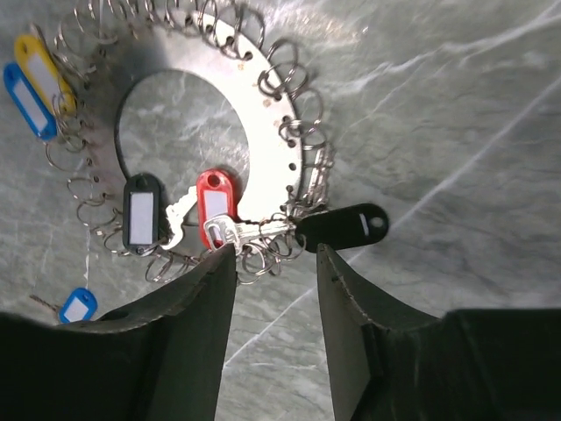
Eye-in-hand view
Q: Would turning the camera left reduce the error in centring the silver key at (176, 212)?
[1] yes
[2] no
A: 1
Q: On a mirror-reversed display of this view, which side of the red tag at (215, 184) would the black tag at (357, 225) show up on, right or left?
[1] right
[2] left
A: 2
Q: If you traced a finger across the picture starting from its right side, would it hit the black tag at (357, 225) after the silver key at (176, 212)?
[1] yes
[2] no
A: 2
